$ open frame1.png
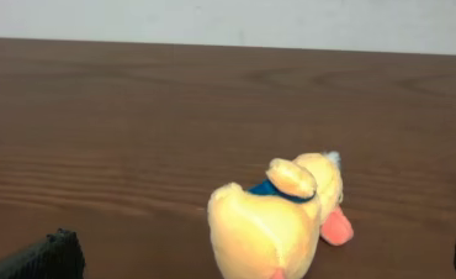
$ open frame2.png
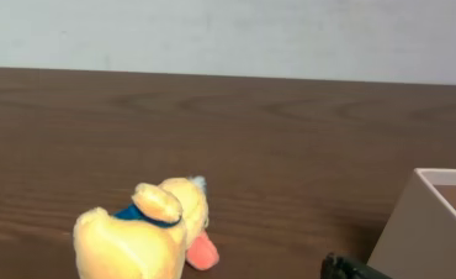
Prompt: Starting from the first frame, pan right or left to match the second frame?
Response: Right.

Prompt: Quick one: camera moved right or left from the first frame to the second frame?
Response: Right.

